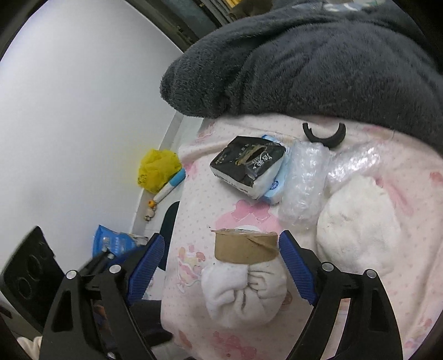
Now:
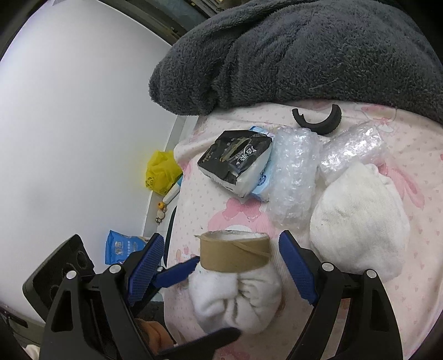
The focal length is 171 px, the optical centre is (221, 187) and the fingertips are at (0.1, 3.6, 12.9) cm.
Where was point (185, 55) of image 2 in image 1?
[204, 58]
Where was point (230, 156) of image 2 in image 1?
[246, 160]
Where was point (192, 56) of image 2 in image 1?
[210, 60]
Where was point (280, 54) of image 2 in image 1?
[296, 71]
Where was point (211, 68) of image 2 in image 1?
[227, 74]
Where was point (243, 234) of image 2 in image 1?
[254, 231]
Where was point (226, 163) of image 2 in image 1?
[243, 167]
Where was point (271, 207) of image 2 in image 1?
[284, 209]
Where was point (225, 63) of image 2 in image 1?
[241, 71]
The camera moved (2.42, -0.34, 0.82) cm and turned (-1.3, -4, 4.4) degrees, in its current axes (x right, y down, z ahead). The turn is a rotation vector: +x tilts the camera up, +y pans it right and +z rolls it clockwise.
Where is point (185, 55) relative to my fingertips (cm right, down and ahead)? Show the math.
Match in image 1: (204, 58)
Lens distortion: too large to triangulate
Depth by eye ~ 18.0 cm
Right of the camera ~ -4.9 cm
Down from the camera ~ -18.2 cm
Offset = (right, down, depth) - fingertips = (-4.9, -18.2, 18.0) - (0.1, 3.6, 12.9) = (-5.0, -21.8, 5.1) cm
If I closed now, would that point be between the fingertips? no
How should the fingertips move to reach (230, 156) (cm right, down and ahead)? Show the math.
Match in image 1: (246, 160)
Lens distortion: small
With the camera's turn undone = (246, 160) rotated by (1.3, 4, -4.4) degrees = (256, 153)
Shift in x = 256 - 230 = 26 px
Pixels from centre = 256 - 221 = 35 px
Depth = (focal length * move right - pixels from centre * move ahead) / shift = (171 * 2.42 - 35 * 0.82) / 26 = (413.82 - 28.7) / 26 = 385.12 / 26 = 14.8 cm
Right of the camera = (x - centre x) * depth / focal length = (230 - 221) * 14.8 / 171 = 0.8 cm
Down from the camera = (y - centre y) * depth / focal length = (156 - 187) * 14.8 / 171 = -2.7 cm
Offset = (right, down, depth) - fingertips = (0.8, -2.7, 14.8) - (0.1, 3.6, 12.9) = (0.7, -6.3, 1.9) cm
If I closed now, would that point be between the fingertips? no
